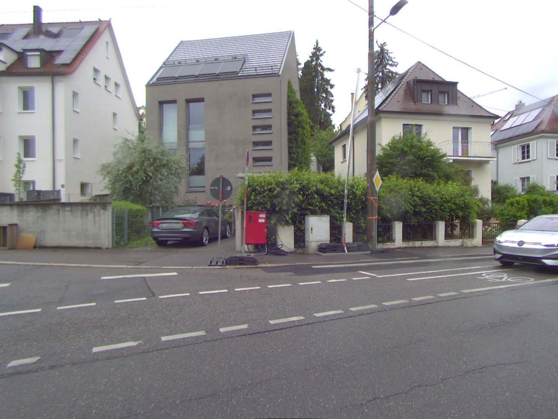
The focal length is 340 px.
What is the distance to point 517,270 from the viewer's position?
9094mm

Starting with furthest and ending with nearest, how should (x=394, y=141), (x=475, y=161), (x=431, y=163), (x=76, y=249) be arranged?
(x=475, y=161)
(x=394, y=141)
(x=431, y=163)
(x=76, y=249)

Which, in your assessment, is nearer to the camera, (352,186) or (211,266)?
(211,266)

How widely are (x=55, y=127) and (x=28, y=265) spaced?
57.8 feet

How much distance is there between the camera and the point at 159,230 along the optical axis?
38.6 feet

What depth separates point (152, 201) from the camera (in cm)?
1500

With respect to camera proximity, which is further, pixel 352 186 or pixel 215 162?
pixel 215 162

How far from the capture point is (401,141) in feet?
63.1

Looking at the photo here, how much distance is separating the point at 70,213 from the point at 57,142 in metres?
13.2

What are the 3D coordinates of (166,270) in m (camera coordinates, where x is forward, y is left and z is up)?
(7.97, 2.59, -1.34)

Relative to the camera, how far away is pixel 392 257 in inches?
406

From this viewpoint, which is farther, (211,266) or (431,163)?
(431,163)

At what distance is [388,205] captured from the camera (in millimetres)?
13508

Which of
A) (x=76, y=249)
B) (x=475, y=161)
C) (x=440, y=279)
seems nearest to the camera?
(x=440, y=279)

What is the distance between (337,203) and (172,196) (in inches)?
304

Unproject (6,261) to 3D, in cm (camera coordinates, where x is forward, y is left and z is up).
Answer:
(861, 668, -121)

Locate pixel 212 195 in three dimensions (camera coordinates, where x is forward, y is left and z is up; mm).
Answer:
(9066, 1733, 362)

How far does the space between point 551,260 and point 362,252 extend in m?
5.06

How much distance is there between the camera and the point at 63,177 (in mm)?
22285

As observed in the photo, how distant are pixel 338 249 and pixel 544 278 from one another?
5412 millimetres

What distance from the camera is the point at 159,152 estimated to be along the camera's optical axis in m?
15.5

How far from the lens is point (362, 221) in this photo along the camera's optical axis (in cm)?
1269

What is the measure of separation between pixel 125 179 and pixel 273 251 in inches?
318
